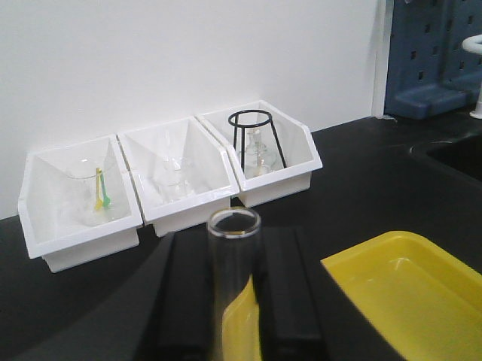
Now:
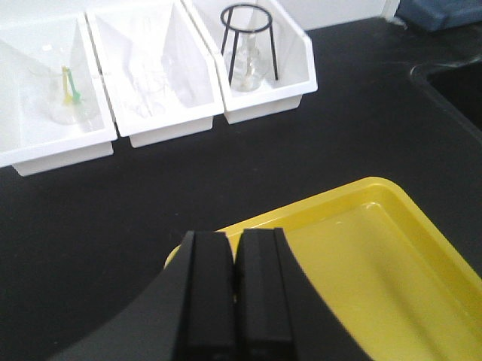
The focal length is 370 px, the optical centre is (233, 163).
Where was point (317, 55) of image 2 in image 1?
[320, 149]
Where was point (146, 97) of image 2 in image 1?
[169, 196]
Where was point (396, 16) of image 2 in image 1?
[385, 114]
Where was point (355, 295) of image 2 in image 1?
[404, 348]
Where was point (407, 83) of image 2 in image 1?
[408, 159]
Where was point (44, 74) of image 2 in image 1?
[79, 185]
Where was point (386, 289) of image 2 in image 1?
[437, 338]
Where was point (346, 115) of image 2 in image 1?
[356, 190]
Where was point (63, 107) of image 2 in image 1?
[94, 213]
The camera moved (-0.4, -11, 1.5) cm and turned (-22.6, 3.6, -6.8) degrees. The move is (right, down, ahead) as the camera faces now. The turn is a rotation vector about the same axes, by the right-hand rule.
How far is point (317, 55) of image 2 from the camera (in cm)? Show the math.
Same point in image 1: (320, 149)
Lens distortion: small
With the camera's turn undone = (320, 149) rotated by (22.6, -3.6, 6.8) degrees = (313, 4)
Shift in y = 4 − 55 = -51 px
Pixels from centre = 4 − 163 = -159 px
Depth = (focal length × move down − pixels from centre × move ahead) / shift = (370 × (-11) − (-159) × 1.5) / (-51) = (-4070 − (-238.5)) / (-51) = -3831.5 / (-51) = 75.1 cm
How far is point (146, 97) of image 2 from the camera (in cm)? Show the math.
Same point in image 1: (169, 196)
Lens distortion: small
With the camera's turn undone = (169, 196) rotated by (22.6, -3.6, 6.8) degrees = (146, 36)
Shift in y = 36 − 97 = -61 px
Pixels from centre = 36 − 163 = -127 px
Depth = (focal length × move down − pixels from centre × move ahead) / shift = (370 × (-11) − (-127) × 1.5) / (-61) = (-4070 − (-190.5)) / (-61) = -3879.5 / (-61) = 63.6 cm
